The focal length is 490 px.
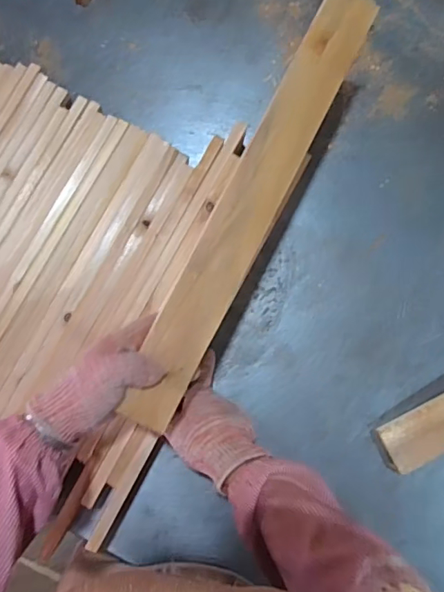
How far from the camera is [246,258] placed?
0.512 metres

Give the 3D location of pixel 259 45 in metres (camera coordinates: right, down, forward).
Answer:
(0.052, -0.353, 0.683)

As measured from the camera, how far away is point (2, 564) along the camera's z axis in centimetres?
38.2

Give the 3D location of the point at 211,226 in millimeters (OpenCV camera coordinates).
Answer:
(-11, -71, 495)

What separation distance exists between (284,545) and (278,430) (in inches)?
7.50

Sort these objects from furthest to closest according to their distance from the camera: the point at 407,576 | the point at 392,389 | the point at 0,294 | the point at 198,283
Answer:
the point at 392,389 → the point at 0,294 → the point at 198,283 → the point at 407,576

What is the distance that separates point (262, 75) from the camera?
2.236ft

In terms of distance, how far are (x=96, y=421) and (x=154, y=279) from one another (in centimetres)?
19.7

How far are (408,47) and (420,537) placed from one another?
656mm

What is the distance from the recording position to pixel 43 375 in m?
0.566

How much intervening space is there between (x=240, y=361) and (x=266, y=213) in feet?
0.695

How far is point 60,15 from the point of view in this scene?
26.34 inches

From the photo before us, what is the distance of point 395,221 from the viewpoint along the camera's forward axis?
2.175ft

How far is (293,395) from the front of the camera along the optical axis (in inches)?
25.06

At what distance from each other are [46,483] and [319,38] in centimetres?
51.8

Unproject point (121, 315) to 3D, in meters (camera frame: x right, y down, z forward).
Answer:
(-0.121, 0.023, 0.581)

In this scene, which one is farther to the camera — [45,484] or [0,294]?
[0,294]

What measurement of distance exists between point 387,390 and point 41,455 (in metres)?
0.426

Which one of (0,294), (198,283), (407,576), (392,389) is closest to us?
(407,576)

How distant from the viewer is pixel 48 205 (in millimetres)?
591

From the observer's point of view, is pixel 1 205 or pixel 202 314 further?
pixel 1 205

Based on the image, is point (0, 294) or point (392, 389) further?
point (392, 389)

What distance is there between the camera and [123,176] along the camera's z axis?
1.969ft
